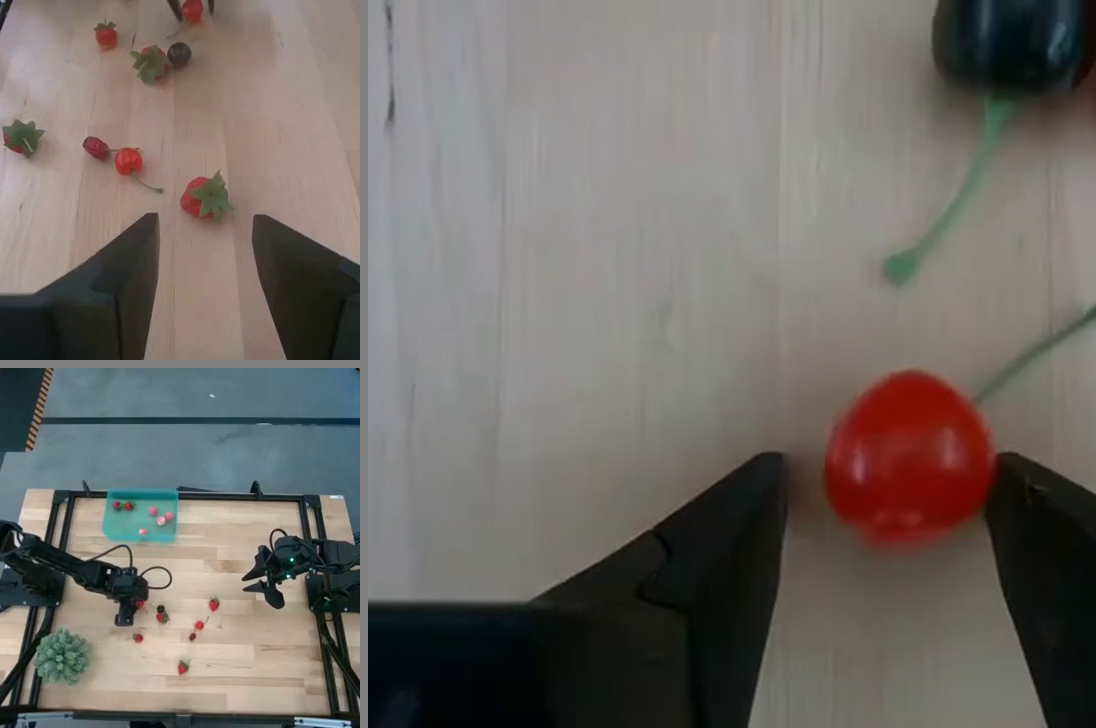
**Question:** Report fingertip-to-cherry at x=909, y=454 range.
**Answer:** 1.7cm

